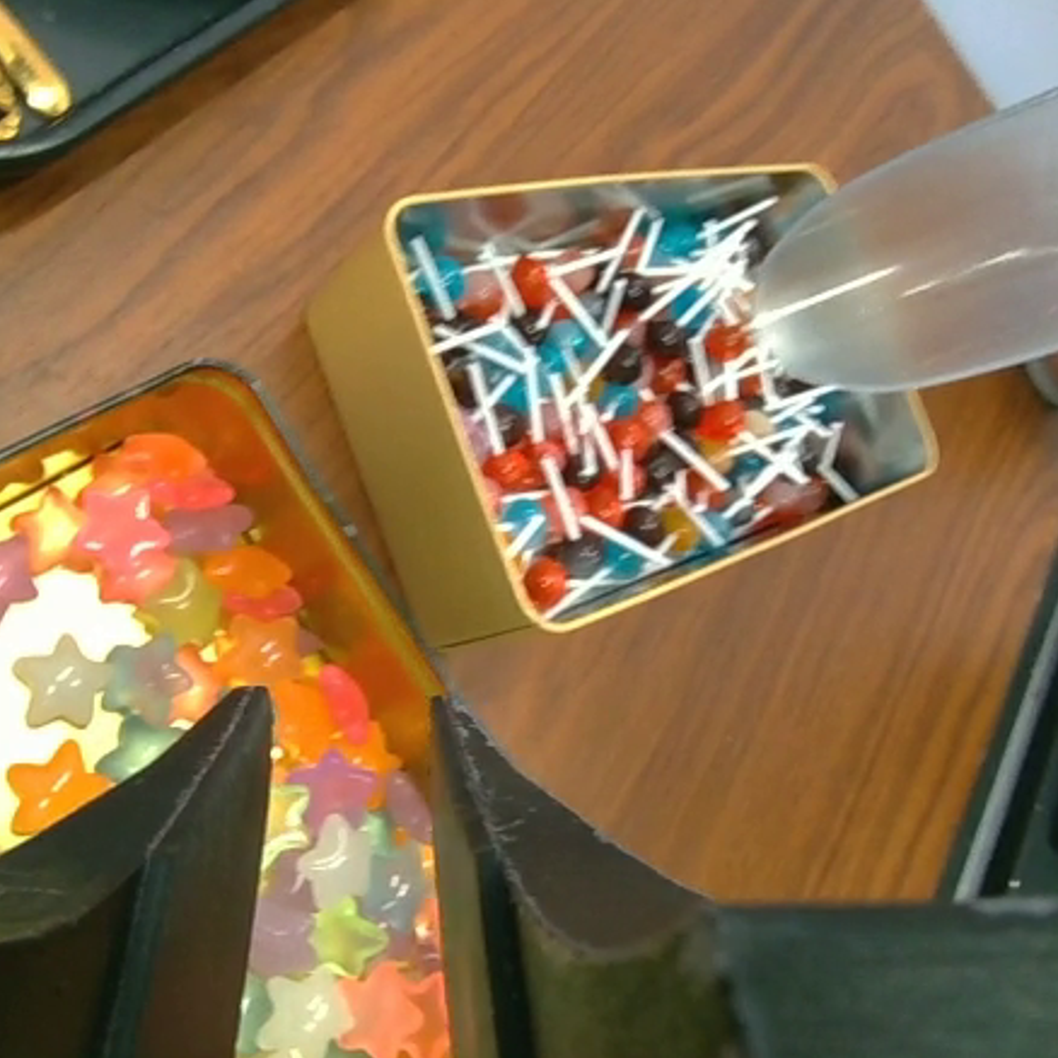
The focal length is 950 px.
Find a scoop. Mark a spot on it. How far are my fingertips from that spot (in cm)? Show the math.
Where the fingertips would meet: at (349, 714), depth ≈ 14.8 cm
Scoop: at (1001, 247), depth ≈ 21.3 cm
Forward = object depth - fingertip depth = 21.3 - 14.8 = 6.5 cm
Right of the fingertips ≈ 14.6 cm
Down from the fingertips ≈ -9.6 cm
Distance = √(forward² + right² + down²) = √(6.5² + 14.6² + (-9.6)²) = 18.6 cm
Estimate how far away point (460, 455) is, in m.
0.226
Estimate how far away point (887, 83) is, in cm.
46.2
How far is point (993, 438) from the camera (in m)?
0.438
